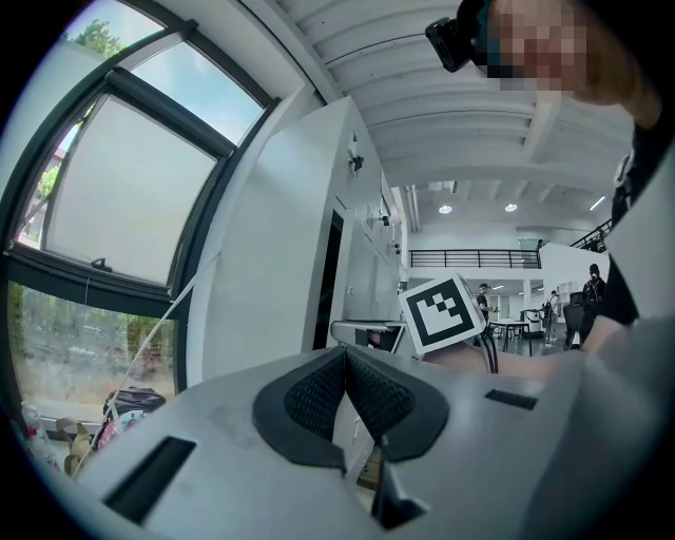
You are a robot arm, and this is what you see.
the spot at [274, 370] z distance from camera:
7cm
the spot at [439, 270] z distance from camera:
555cm
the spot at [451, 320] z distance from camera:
13cm
